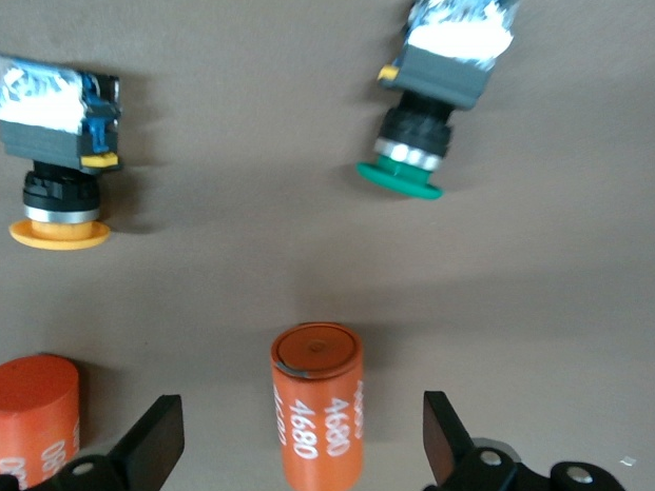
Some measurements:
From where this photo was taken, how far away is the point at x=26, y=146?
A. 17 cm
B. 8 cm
A
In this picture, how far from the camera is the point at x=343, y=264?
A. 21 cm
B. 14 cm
A
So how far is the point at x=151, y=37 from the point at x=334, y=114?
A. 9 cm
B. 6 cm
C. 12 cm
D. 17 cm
A
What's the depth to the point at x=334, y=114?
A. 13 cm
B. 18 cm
B
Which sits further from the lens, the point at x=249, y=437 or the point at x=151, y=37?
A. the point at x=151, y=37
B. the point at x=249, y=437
B
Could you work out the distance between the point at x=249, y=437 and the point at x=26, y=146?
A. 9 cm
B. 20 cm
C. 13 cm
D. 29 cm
B
